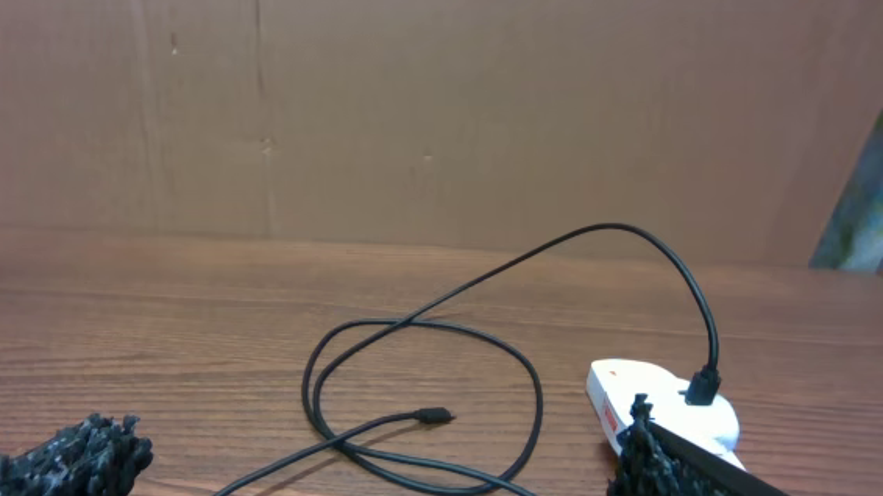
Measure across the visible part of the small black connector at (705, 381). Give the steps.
Physical span ≈ 2.4 cm
Edge pixels: (695, 405), (711, 368)
Span in pixels = sqrt((711 - 695)^2 + (405 - 368)^2) = 40 px
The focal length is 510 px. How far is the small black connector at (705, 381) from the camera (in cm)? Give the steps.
Depth = focal length * physical span / span in pixels = 510 * 2.4 / 40 = 30.6 cm
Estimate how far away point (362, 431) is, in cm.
34.5
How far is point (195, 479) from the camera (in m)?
0.308
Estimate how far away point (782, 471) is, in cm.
32.5
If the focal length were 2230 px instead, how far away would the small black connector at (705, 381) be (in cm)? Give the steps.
Depth = focal length * physical span / span in pixels = 2230 * 2.4 / 40 = 133.8 cm
